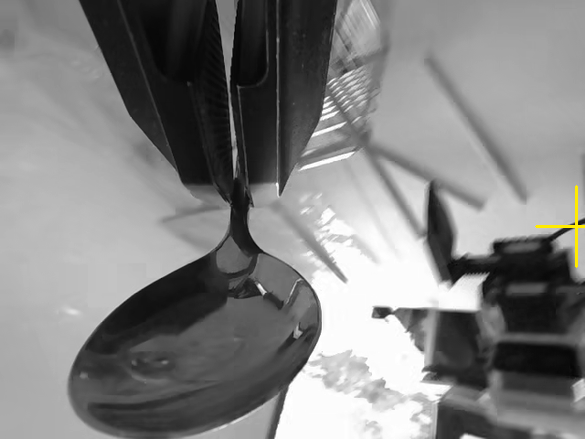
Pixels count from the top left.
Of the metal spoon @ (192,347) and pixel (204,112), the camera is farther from the metal spoon @ (192,347).
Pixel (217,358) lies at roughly 9.2 centimeters from the camera.
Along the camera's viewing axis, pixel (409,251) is 63.8 centimeters out.
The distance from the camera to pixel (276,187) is 8.6 centimeters.
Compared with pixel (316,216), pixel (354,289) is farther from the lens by 20.8 centimeters.
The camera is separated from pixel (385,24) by 32.4 centimeters.
